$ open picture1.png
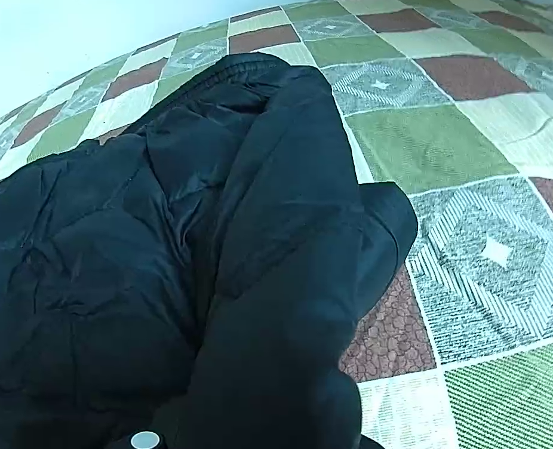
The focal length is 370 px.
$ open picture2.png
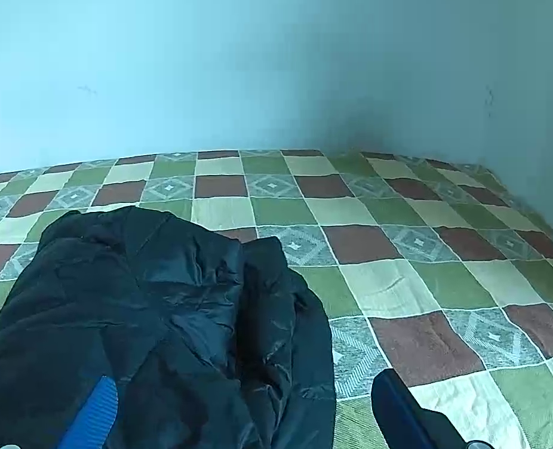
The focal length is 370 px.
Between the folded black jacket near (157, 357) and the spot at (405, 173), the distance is 29.7 inches.
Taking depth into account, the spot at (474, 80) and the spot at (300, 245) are 31.5 inches apart.
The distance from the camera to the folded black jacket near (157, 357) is 7.5 inches.
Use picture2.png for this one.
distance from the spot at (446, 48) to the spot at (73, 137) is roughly 40.4 inches
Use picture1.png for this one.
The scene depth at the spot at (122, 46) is 26.8 inches.
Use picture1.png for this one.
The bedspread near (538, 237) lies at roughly 6.2 inches from the camera.
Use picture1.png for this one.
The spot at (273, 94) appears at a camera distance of 7.6 inches.
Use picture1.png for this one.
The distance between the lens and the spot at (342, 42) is 16.3 inches.
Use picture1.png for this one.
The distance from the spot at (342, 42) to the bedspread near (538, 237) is 13.8 inches.
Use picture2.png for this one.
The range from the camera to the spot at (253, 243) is 12.5 inches.
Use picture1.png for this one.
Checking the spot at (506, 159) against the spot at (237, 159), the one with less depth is the spot at (237, 159).
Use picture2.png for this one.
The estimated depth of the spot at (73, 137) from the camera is 33.0 inches.
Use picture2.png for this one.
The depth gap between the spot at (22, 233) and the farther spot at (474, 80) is 14.2 inches.
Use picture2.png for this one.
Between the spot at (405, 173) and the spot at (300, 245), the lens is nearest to the spot at (300, 245).
